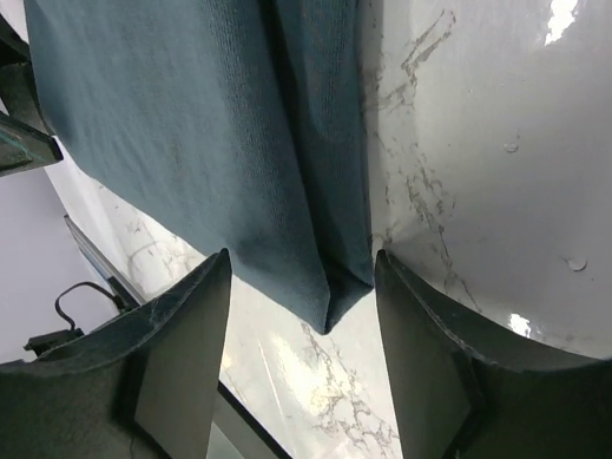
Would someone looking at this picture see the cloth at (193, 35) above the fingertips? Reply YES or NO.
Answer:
YES
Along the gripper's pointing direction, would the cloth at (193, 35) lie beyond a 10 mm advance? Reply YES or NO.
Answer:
YES
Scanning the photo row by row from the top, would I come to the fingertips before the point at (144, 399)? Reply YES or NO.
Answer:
YES
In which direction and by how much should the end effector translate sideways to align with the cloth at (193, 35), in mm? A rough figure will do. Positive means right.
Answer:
-26
